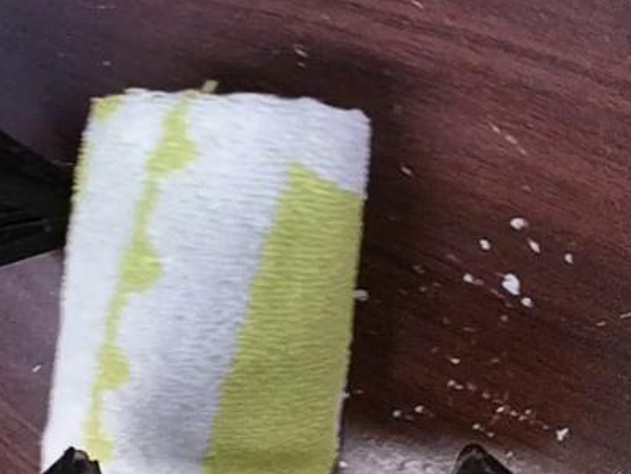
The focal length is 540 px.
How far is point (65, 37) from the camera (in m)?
0.182
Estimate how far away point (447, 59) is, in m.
0.135
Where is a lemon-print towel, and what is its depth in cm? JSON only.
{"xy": [216, 221], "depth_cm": 10.4}
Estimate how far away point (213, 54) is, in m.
0.160
